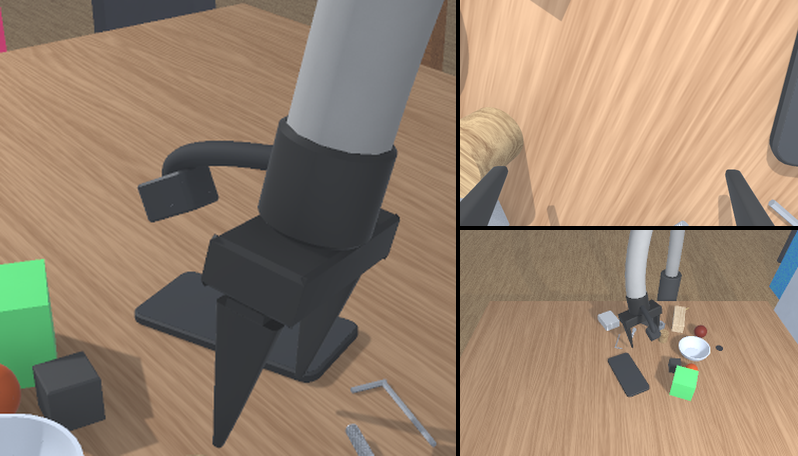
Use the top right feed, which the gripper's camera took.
(1) How far to the side of the end effector does the cylinder lie? Report lengths in cm. Answer in a sentence.
Solution: The lateral offset of the cylinder from the gripper fingertips is 5.7 cm to the left.
(2) In gripper-forward terms, how far away is the cylinder from the tips? Report lengths in cm. Answer in a sentence.
Solution: Ignoring sideways offset, the cylinder is ahead of the fingertips along the gripper's pointing direction by 0.8 cm.
